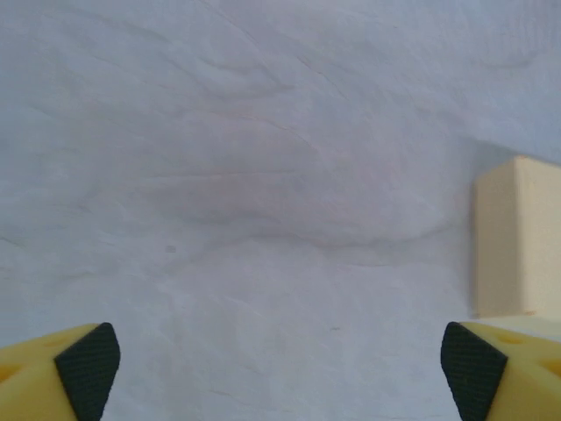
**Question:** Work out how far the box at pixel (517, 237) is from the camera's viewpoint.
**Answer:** Roughly 212 mm from the viewpoint.

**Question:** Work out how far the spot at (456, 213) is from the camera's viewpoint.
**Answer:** Roughly 251 mm from the viewpoint.

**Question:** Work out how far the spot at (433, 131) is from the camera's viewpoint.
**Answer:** Roughly 270 mm from the viewpoint.

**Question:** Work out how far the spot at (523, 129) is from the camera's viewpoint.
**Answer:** Roughly 286 mm from the viewpoint.

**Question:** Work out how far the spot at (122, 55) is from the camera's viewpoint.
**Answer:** Roughly 244 mm from the viewpoint.

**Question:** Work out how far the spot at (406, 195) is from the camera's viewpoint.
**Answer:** Roughly 249 mm from the viewpoint.

